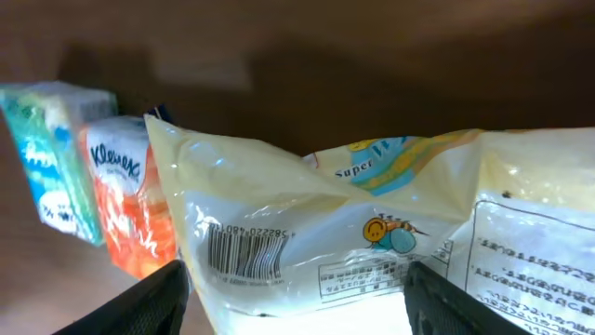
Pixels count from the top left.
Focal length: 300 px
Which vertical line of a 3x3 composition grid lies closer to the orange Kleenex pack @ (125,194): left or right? left
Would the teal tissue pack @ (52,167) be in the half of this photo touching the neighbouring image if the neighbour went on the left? yes
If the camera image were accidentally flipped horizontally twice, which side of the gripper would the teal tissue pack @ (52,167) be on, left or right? left
